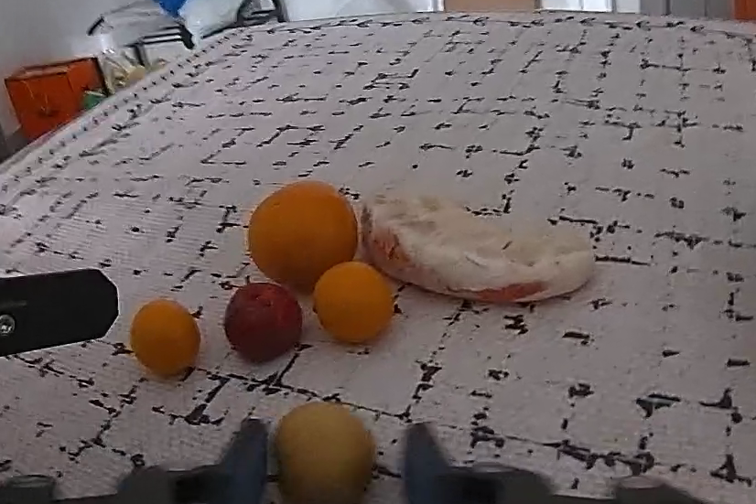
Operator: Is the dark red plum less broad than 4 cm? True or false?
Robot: True.
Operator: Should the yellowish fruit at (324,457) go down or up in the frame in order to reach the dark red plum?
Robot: Up.
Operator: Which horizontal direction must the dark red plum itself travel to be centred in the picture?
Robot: Right.
